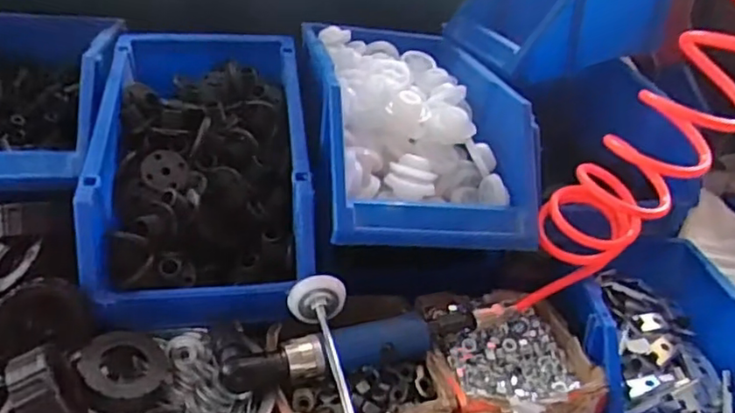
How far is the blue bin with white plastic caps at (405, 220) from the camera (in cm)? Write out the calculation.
Endpoints: (307, 135), (539, 135)
True size ≈ 25.4 cm
Apparent size = 539 − 307 = 232 px
Focal length ≈ 620 px
Distance = focal length × true size ÷ apparent size = 620 × 25.4 ÷ 232 = 67.9 cm
